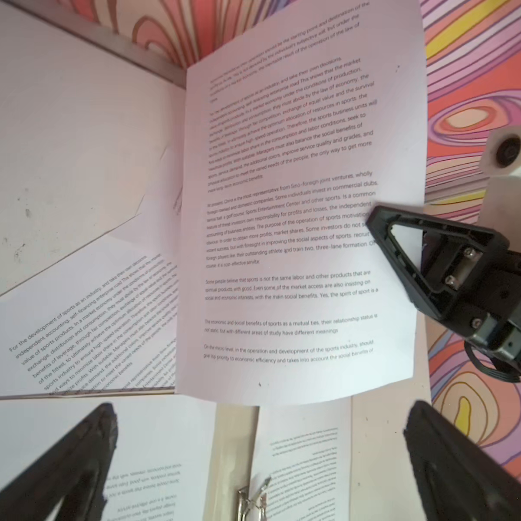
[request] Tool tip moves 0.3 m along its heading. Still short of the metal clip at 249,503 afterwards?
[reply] No.
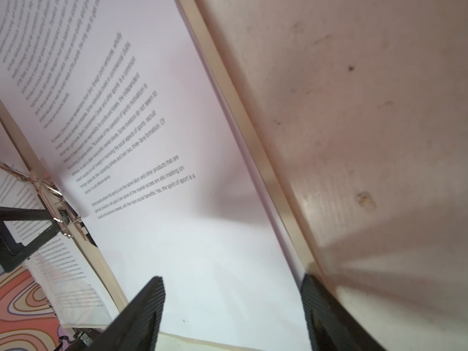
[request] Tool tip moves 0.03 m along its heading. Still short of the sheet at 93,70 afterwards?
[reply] Yes.
